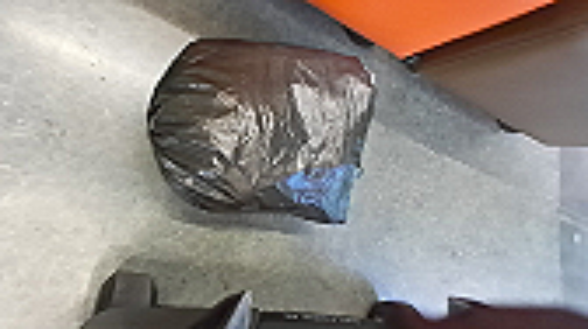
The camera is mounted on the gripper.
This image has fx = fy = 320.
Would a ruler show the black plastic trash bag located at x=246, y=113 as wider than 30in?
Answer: no
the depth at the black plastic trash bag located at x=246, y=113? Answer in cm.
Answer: about 43.2cm
